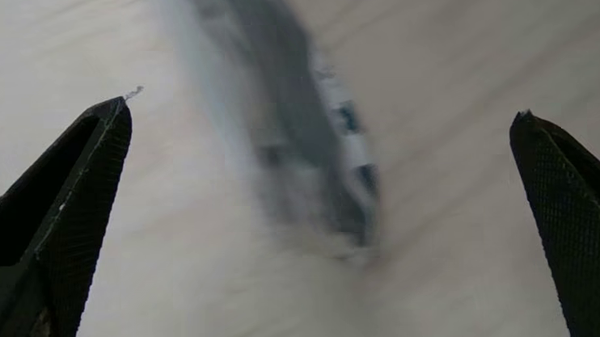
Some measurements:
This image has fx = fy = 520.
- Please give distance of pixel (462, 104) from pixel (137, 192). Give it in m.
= 0.12
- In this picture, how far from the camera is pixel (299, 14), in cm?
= 20
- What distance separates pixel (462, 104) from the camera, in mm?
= 180
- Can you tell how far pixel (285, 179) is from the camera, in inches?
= 7
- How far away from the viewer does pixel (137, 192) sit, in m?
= 0.18
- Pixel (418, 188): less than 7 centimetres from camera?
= No.
